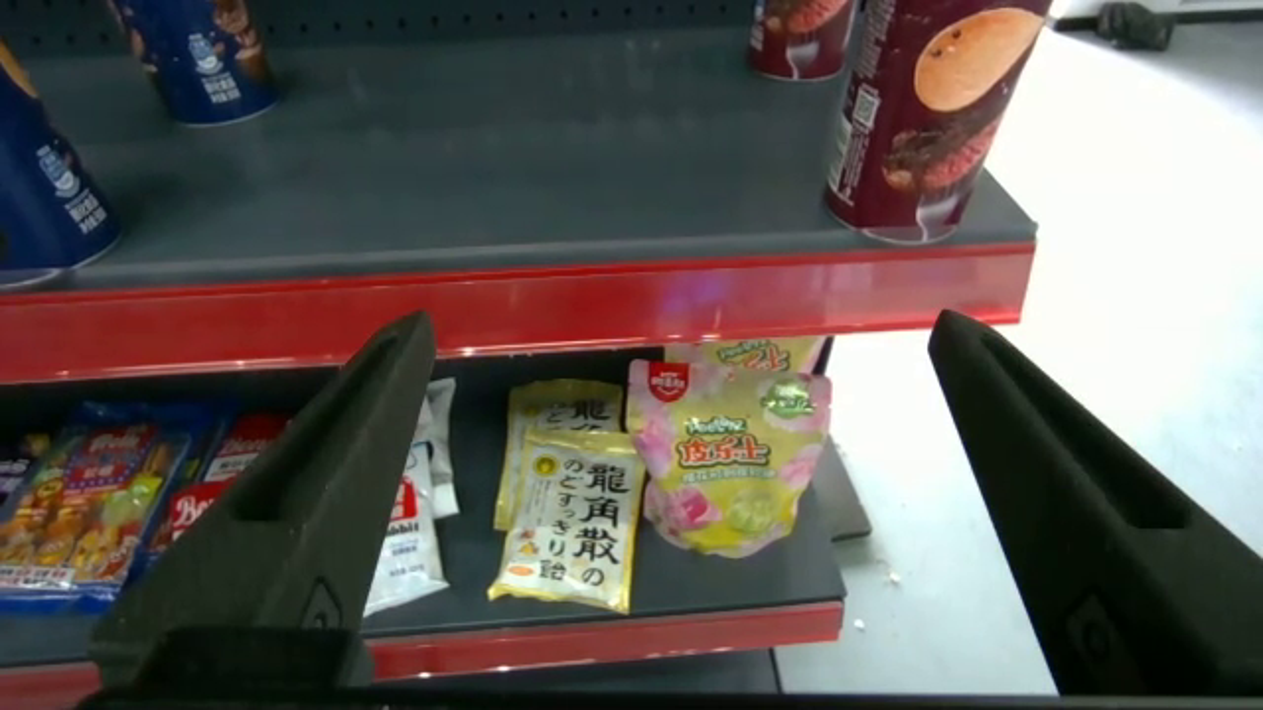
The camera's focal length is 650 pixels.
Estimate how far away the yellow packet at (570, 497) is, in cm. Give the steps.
True size ≈ 18.3 cm
Endpoints: (558, 600), (578, 432)
Size in pixels = sqrt((578 - 558)^2 + (600 - 432)^2) = 169 px
Distance = focal length * true size / size in pixels = 650 * 18.3 / 169 = 70.4 cm
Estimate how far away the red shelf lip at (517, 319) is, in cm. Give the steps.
True size ≈ 4.0 cm
Endpoints: (514, 269), (519, 352)
Size in pixels = sqrt((519 - 514)^2 + (352 - 269)^2) = 83 px
Distance = focal length * true size / size in pixels = 650 * 4.0 / 83 = 31.3 cm
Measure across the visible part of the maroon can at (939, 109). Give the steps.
True size ≈ 6.9 cm
Endpoints: (851, 72), (996, 133)
Size in pixels = sqrt((996 - 851)^2 + (133 - 72)^2) = 157 px
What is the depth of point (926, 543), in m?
1.229
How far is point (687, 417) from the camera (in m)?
0.576
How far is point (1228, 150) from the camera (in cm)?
205.3
